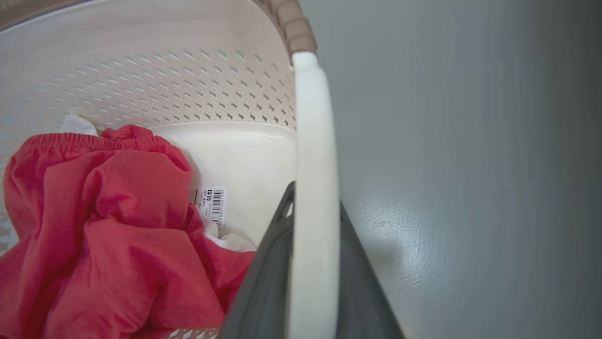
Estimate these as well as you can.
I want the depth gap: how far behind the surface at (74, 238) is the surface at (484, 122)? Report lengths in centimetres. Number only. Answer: 3
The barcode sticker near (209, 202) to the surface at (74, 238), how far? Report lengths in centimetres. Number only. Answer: 10
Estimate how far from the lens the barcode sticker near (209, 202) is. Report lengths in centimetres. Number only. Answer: 22
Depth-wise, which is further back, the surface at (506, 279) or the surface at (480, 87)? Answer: surface at (480, 87)
